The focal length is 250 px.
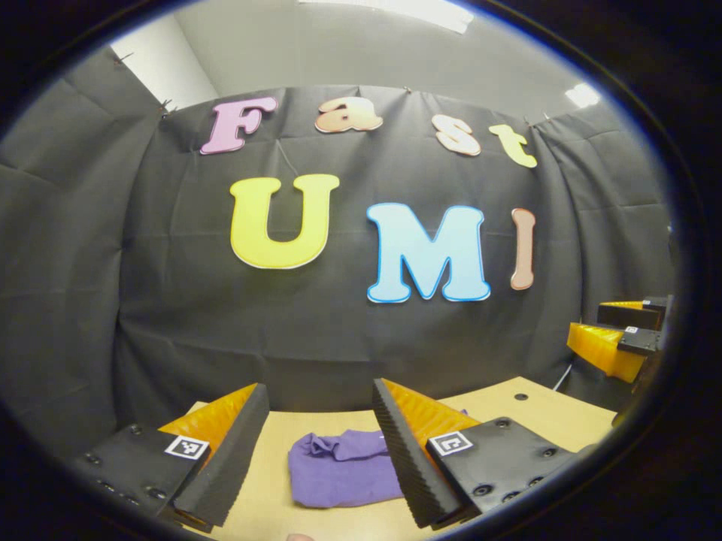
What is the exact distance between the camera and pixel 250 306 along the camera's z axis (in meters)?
0.641

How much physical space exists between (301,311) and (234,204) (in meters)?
0.466

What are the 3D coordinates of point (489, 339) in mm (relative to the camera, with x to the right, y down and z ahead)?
(452, 256, 709)

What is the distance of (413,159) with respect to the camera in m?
0.799

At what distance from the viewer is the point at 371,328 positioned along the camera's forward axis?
668 mm

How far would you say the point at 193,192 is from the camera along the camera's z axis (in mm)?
696

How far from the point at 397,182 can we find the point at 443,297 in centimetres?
44.9

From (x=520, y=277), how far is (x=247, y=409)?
0.911m

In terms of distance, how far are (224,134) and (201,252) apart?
0.645m

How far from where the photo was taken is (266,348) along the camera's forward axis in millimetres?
626

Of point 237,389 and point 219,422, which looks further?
point 237,389

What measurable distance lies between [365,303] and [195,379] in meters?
0.638

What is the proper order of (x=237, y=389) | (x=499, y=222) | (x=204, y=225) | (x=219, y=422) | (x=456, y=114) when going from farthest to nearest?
(x=456, y=114)
(x=499, y=222)
(x=204, y=225)
(x=237, y=389)
(x=219, y=422)

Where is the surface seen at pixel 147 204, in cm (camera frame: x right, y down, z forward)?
(-86.0, -32.6, 66.1)

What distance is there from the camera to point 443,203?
2.524ft

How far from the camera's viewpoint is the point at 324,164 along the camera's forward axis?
768 millimetres

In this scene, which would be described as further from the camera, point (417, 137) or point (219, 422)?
point (417, 137)

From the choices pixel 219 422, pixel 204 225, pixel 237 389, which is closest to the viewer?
pixel 219 422

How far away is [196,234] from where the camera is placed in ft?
2.185

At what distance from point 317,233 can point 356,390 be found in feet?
1.805

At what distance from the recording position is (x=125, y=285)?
59.1 centimetres

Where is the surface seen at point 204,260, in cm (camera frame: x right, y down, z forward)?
(-49.6, -4.0, 65.2)

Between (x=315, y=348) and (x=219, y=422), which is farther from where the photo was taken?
(x=315, y=348)
